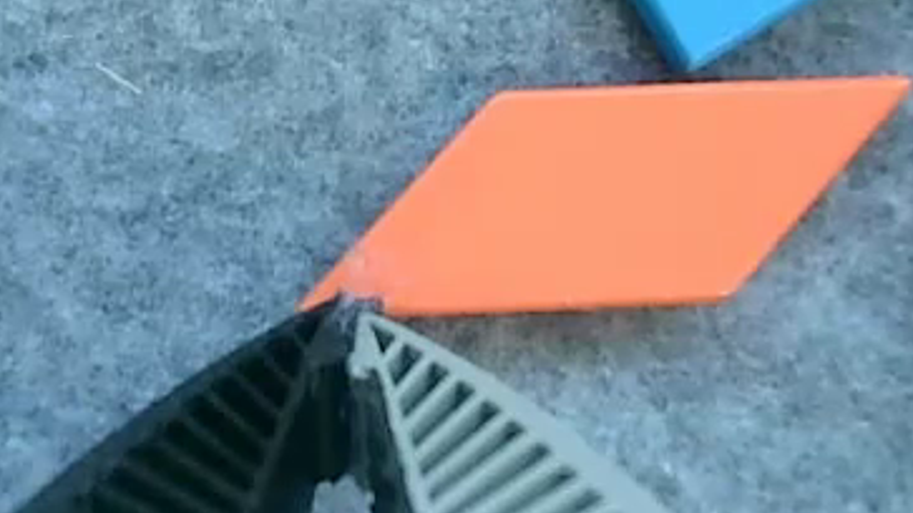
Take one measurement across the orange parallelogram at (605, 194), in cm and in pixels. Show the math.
True size ≈ 2.4 cm
Opposite edges: (601, 90), (611, 306)
Size in pixels = √((611 − 601)² + (306 − 90)²) = 216 px
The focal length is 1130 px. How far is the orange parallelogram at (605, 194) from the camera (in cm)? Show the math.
Depth = focal length × true size / size in pixels = 1130 × 2.4 / 216 = 12.6 cm
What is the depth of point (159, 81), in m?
0.138
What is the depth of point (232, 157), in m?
0.137
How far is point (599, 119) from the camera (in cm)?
12.8
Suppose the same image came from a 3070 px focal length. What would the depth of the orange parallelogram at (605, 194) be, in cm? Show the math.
Depth = focal length × true size / size in pixels = 3070 × 2.4 / 216 = 34.1 cm
